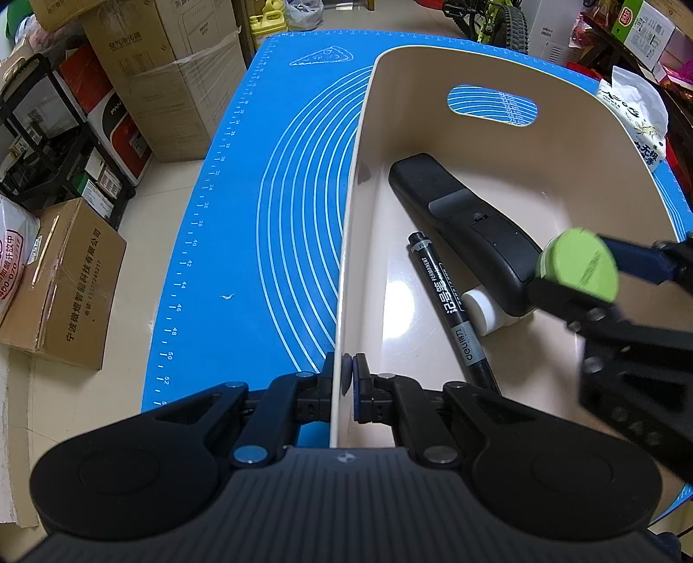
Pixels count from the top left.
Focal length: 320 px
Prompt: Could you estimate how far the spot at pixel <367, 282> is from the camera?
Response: 0.225 m

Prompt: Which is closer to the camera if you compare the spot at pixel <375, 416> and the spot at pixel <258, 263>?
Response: The spot at pixel <375, 416>

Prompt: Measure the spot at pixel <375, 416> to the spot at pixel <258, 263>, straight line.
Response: 0.176 m

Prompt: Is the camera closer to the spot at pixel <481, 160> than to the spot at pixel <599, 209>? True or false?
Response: False

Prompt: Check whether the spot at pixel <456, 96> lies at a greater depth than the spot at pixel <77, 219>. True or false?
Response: False

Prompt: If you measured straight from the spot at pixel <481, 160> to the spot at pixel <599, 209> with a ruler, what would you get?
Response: 0.118 m

